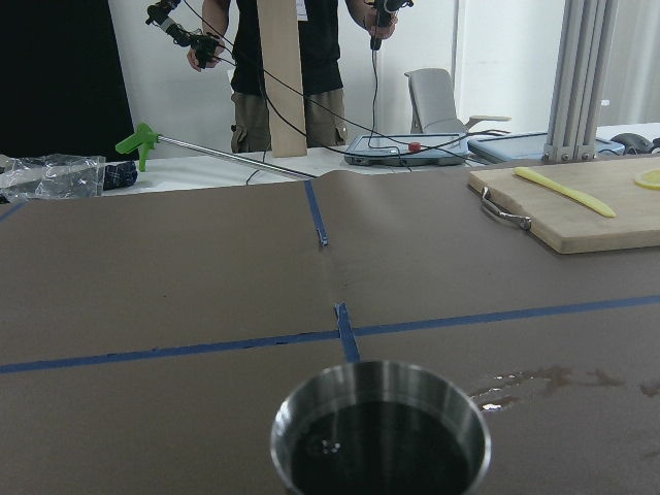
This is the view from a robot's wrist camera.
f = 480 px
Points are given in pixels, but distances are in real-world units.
What distance separates pixel column 438, row 387 from pixel column 147, row 189?
=> 1.068 m.
Does pixel column 345, row 407 lie beyond 0.07 m of the camera? Write 1 for yes and 0 for no.
=> 1
Of pixel column 438, row 387 and pixel column 283, row 71, which one is farther from the camera?
=> Pixel column 283, row 71.
If you measured from the camera, would pixel column 147, row 189 or pixel column 213, row 275 be closer?
=> Pixel column 213, row 275.
